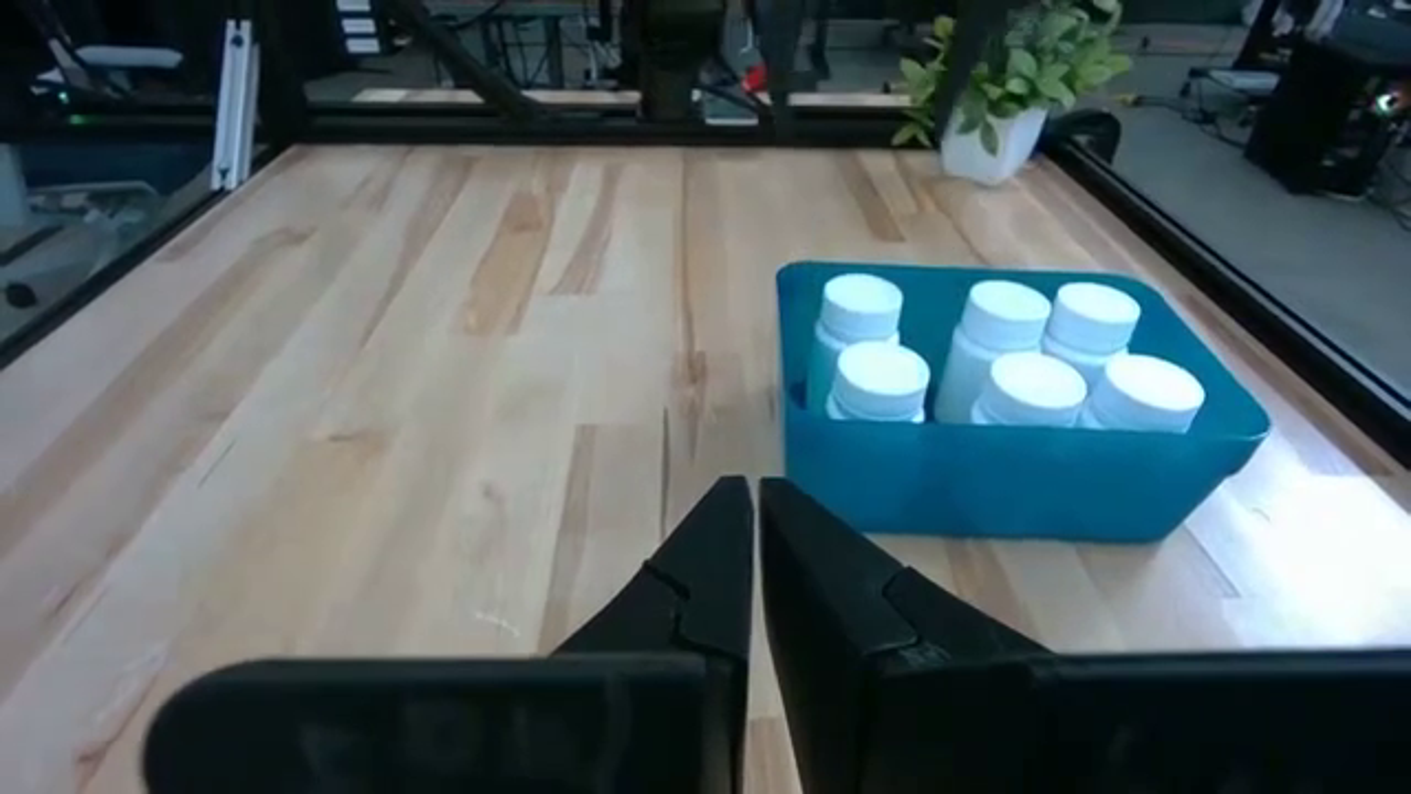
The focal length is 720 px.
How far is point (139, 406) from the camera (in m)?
0.371
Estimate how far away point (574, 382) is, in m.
0.397
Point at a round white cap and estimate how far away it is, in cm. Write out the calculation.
Pixel: (1094, 309)
Edges: (1055, 305), (1133, 331)
Size in pixels = √((1133 − 1055)² + (331 − 305)²) = 82 px
Actual size ≈ 3.5 cm
Depth = focal length × actual size ÷ size in pixels = 720 × 3.5 ÷ 82 = 30.7 cm
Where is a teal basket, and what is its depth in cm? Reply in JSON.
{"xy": [1110, 486], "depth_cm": 28.6}
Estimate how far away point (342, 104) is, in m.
0.716
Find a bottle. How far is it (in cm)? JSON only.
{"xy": [1006, 307], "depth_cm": 32.7}
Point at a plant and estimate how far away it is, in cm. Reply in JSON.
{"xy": [1050, 62], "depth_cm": 54.7}
